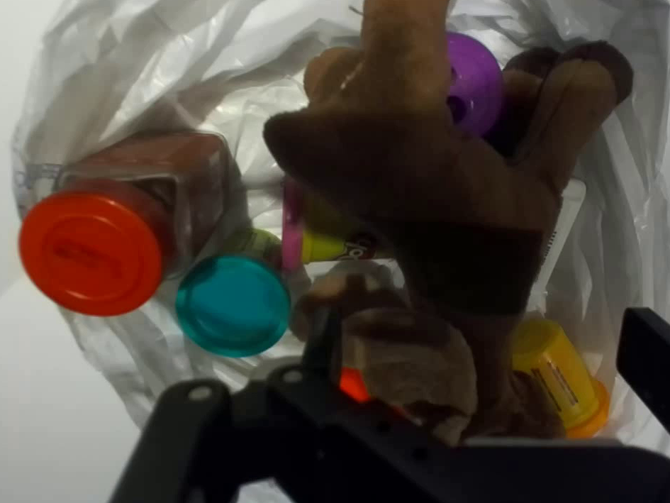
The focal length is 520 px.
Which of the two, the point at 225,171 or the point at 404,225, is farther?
the point at 225,171

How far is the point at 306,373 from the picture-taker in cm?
11.9

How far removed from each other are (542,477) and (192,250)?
15.2 cm

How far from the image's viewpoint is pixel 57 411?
33.5cm

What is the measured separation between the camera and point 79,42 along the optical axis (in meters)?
0.176

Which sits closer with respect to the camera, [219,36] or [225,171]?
[219,36]

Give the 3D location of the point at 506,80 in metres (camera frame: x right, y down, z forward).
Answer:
(0.069, -0.069, 0.204)

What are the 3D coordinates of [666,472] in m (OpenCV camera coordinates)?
(0.055, 0.037, 0.082)

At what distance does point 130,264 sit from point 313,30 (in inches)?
4.61

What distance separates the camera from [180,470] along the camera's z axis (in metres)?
0.089

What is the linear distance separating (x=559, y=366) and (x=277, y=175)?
0.580ft

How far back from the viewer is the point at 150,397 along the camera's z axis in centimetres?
23.6

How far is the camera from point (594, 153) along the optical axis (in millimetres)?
213

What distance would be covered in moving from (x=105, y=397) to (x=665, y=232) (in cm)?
31.8

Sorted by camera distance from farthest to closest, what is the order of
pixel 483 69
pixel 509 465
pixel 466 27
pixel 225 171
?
pixel 225 171 → pixel 466 27 → pixel 483 69 → pixel 509 465

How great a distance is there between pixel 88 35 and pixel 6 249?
0.160 m

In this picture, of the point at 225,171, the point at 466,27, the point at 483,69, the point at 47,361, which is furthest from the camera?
the point at 47,361

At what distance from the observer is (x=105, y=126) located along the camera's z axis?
0.204m

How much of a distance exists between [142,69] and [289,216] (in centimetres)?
7.8

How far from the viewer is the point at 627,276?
23.0 centimetres

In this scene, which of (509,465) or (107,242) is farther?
(107,242)

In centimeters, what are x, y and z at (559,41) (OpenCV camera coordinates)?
(9.0, -8.4, 20.1)

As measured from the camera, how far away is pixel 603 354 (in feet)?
0.889
